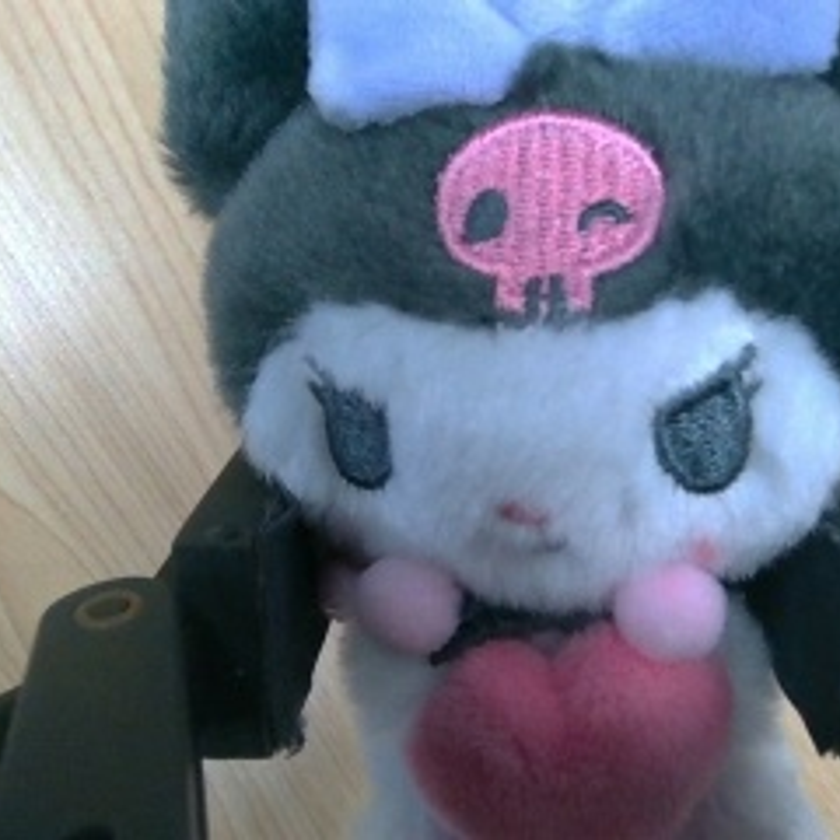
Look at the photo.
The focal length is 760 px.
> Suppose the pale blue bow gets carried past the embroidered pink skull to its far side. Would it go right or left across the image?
Right
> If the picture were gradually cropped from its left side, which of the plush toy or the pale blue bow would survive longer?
The plush toy
